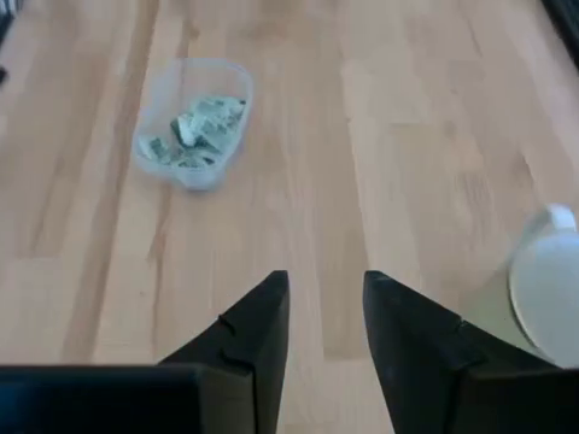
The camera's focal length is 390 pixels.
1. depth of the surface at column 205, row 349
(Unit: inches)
~2.5 inches
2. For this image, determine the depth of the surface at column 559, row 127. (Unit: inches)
~17.3 inches
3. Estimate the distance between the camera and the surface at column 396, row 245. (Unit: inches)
~14.3 inches
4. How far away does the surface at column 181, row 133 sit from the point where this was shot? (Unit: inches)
~15.8 inches
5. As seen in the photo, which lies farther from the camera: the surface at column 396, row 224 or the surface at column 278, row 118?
the surface at column 278, row 118
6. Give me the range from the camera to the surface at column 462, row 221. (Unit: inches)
~14.8 inches
